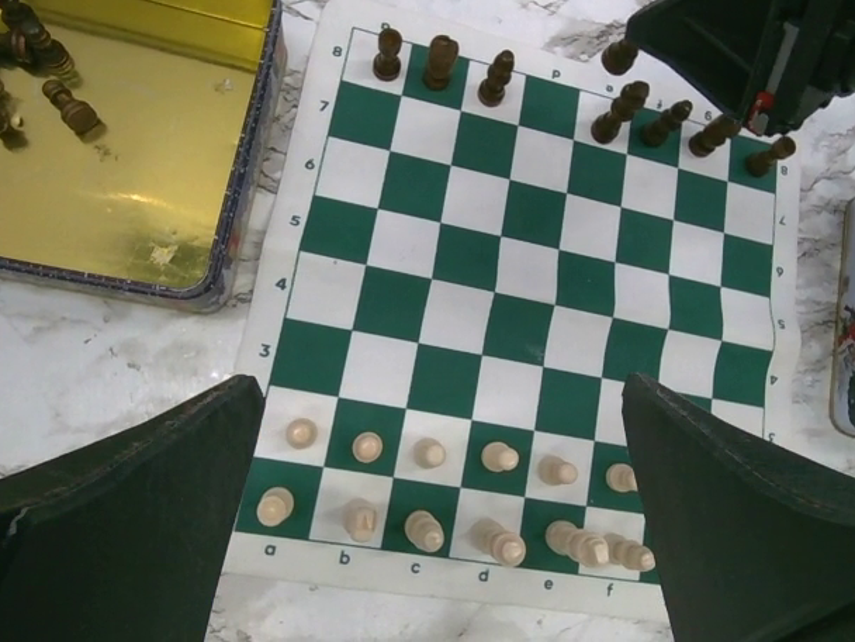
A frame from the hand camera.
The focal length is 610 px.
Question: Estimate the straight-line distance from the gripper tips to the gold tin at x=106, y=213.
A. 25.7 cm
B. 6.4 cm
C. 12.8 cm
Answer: A

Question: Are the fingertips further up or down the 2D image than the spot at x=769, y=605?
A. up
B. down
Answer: A

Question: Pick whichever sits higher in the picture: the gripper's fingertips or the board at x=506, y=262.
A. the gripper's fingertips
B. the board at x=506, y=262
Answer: B

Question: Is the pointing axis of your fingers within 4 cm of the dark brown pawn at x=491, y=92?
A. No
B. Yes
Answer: A

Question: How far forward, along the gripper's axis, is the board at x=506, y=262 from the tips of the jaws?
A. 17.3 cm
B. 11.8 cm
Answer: A

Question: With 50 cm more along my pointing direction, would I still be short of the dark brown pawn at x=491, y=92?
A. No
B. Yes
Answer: A

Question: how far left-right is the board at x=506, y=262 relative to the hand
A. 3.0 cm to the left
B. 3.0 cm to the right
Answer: B

